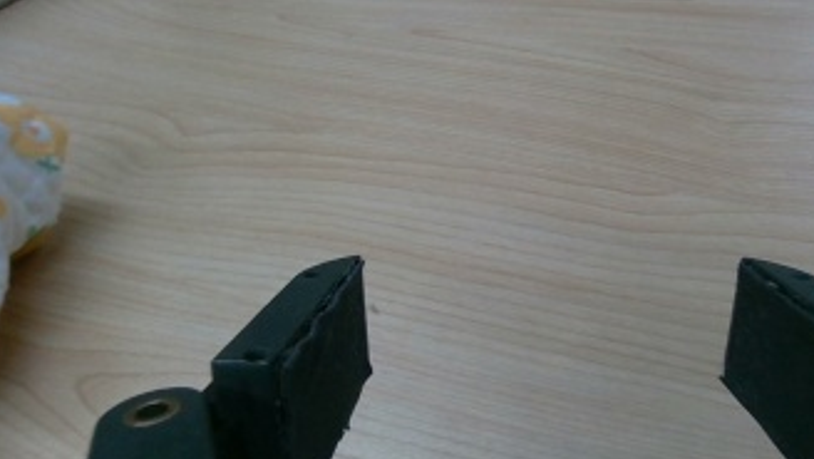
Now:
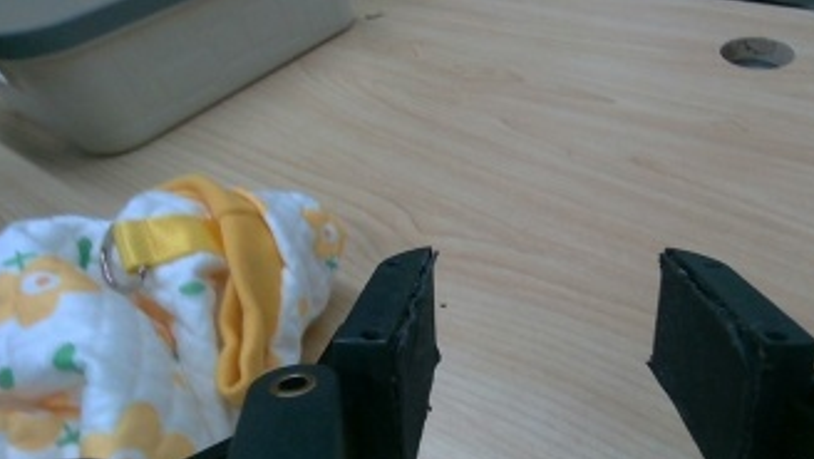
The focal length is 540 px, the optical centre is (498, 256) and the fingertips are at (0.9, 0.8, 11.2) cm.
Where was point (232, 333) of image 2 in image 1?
out of view
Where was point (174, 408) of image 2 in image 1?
out of view
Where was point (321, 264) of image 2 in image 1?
[29, 164]
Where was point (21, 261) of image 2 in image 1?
out of view
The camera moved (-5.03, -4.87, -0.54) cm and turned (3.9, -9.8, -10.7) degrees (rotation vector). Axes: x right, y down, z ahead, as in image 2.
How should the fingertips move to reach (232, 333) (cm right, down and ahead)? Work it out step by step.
Match in image 1: out of view, so can't triangulate
Estimated depth ≈ 17.9 cm
Right of the camera = (x - centre x) · depth / focal length = (232 - 498) · 17.9 / 540 = -8.8 cm
Down from the camera = (y - centre y) · depth / focal length = (333 - 256) · 17.9 / 540 = 2.6 cm
Offset = (right, down, depth) - fingertips = (-8.8, 2.6, 17.9) - (0.9, 0.8, 11.2) = (-9.7, 1.8, 6.7) cm
Would the fingertips close on that exact spot? no
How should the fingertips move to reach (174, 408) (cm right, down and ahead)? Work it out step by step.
Match in image 1: out of view, so can't triangulate
Estimated depth ≈ 15.5 cm
Right of the camera = (x - centre x) · depth / focal length = (174 - 498) · 15.5 / 540 = -9.3 cm
Down from the camera = (y - centre y) · depth / focal length = (408 - 256) · 15.5 / 540 = 4.4 cm
Offset = (right, down, depth) - fingertips = (-9.3, 4.4, 15.5) - (0.9, 0.8, 11.2) = (-10.2, 3.6, 4.3) cm
Would the fingertips close on that exact spot? no
